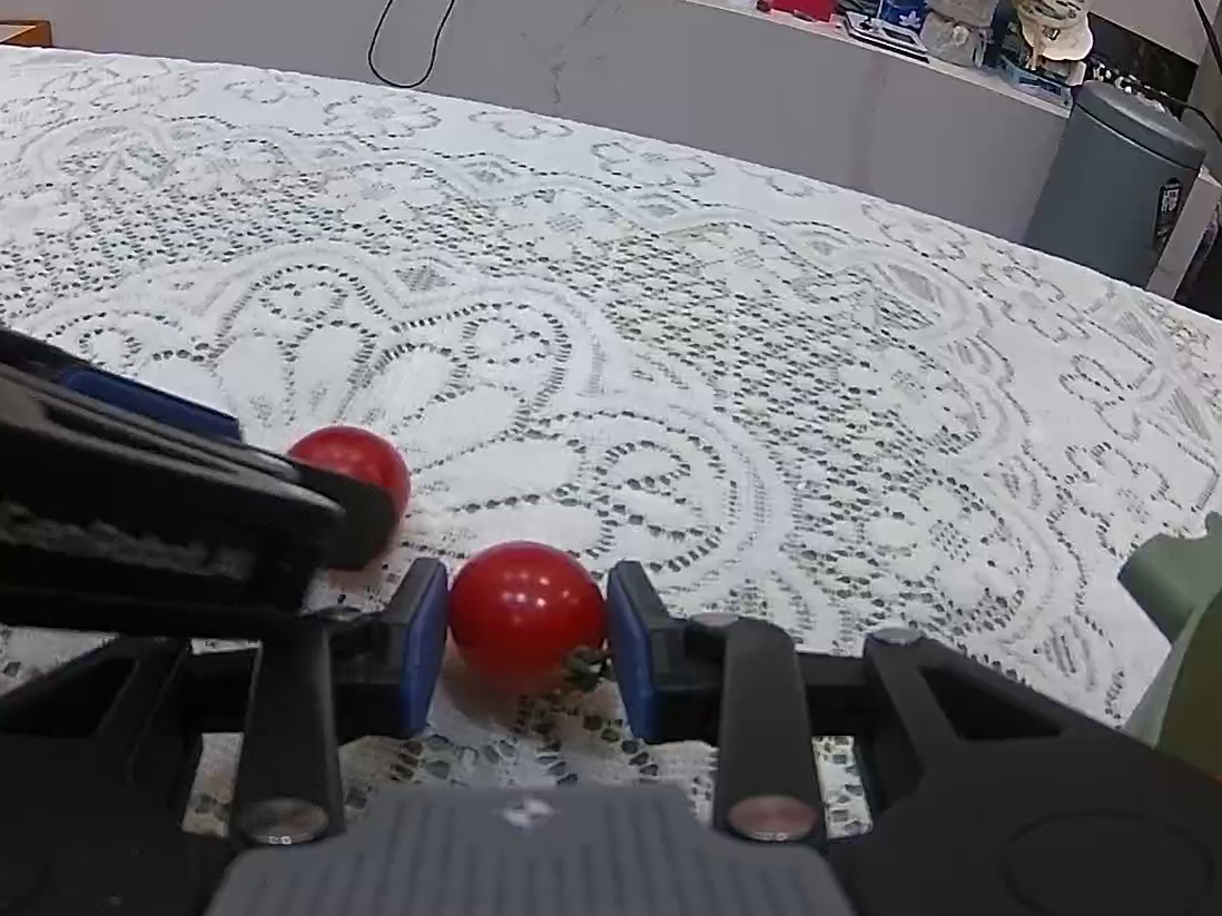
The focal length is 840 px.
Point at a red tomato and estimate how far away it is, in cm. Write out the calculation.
Location: (526, 604)
Endpoints: (466, 658), (581, 566)
Span in pixels = √((581 − 466)² + (658 − 566)²) = 147 px
True span ≈ 2.6 cm
Depth = focal length × true span / span in pixels = 840 × 2.6 / 147 = 14.9 cm
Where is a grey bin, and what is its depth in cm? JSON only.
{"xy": [1126, 163], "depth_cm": 102.7}
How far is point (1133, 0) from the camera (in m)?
1.250
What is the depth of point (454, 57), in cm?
143.5
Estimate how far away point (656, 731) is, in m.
0.100
